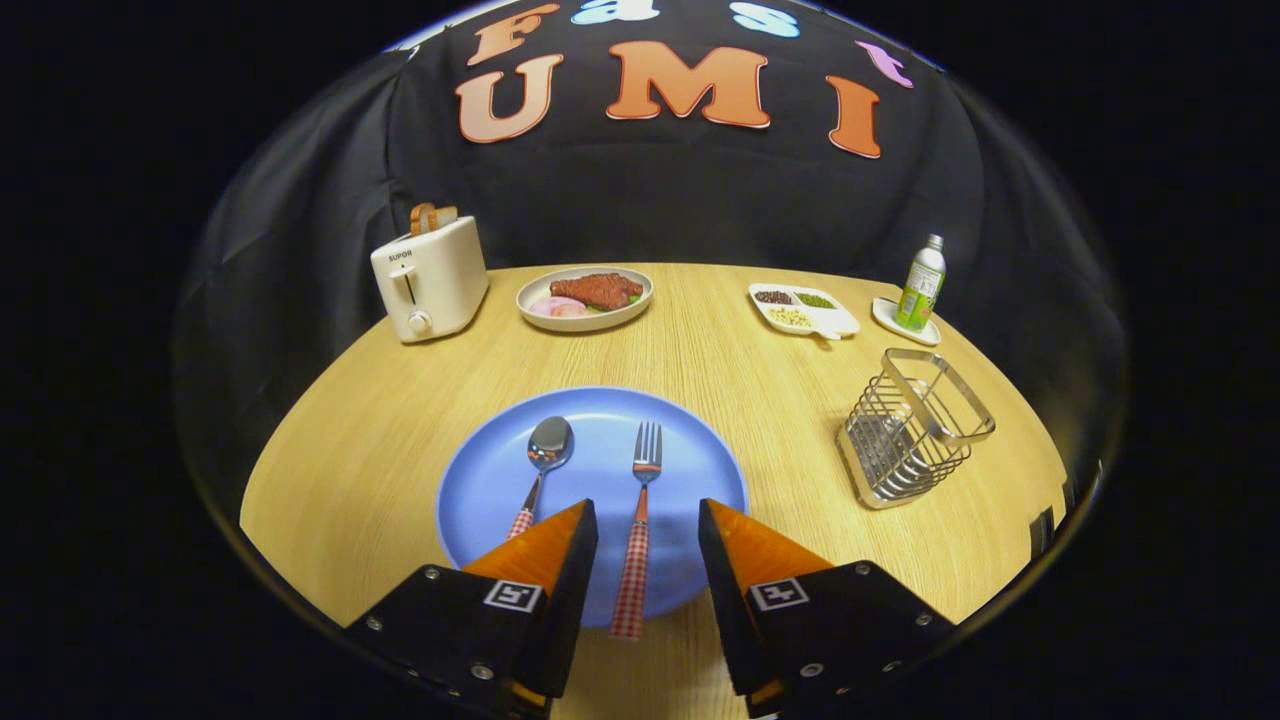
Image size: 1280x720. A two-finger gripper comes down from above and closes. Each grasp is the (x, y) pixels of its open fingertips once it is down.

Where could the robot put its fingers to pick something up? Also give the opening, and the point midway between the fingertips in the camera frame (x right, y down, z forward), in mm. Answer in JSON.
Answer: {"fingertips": [[513, 503], [555, 508]], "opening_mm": 30, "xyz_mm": [-75, 99, 189]}

